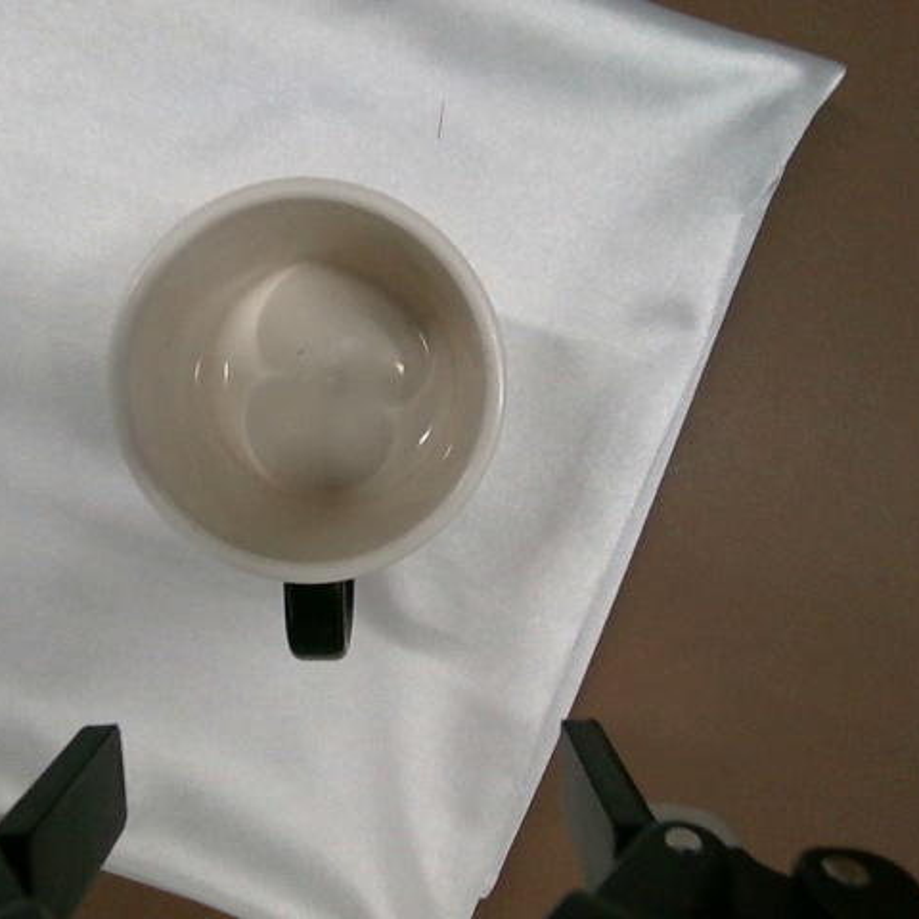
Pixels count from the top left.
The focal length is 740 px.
I need to line up with the white mug located at column 307, row 376. How far sideways? Tell me briefly.
=> Roughly 1.8 centimeters to the left.
distance camera the white mug located at column 307, row 376
Tell me briefly.
=> Roughly 25.8 centimeters.
